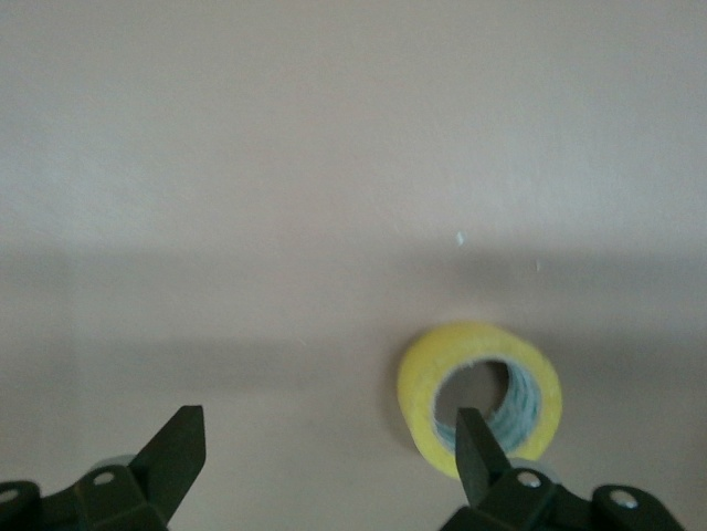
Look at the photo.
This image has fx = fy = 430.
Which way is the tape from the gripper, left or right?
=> right
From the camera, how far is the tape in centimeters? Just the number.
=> 31.4
